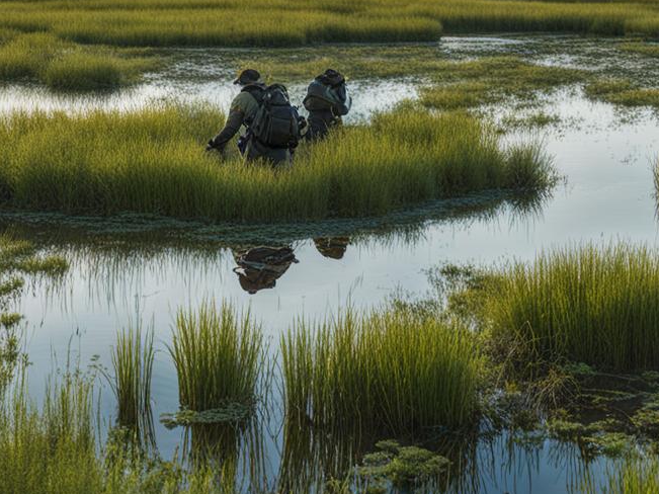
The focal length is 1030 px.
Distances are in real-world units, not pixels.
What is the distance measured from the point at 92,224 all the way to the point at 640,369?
7113mm

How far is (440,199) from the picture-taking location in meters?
13.3

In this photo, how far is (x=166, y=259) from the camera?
10844 mm

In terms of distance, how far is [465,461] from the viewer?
20.1 feet

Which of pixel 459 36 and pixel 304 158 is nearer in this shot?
pixel 304 158

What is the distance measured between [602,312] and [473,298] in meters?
1.64

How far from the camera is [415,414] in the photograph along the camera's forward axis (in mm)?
6520

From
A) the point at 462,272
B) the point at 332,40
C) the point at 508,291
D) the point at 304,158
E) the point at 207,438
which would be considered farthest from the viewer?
the point at 332,40

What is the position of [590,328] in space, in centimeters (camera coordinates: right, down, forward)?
(193, 61, 748)

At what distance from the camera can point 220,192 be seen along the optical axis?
12.2 meters

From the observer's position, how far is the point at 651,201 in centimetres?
1292

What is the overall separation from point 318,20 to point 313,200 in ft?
74.3

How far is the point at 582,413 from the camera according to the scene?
21.9 feet

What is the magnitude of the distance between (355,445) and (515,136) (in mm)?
11373

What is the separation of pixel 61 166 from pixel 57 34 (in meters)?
20.2

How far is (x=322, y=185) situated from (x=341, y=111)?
2007mm

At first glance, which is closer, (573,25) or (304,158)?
(304,158)

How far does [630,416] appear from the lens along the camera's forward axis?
6.54 metres

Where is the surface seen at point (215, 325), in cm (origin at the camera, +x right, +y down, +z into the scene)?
(-74, 51, 689)

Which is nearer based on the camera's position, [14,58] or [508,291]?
[508,291]

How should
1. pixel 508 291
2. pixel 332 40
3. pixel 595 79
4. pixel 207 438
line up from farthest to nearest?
pixel 332 40
pixel 595 79
pixel 508 291
pixel 207 438

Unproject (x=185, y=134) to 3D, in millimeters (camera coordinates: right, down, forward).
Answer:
(-2011, -1600, 14809)

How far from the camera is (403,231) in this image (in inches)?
466
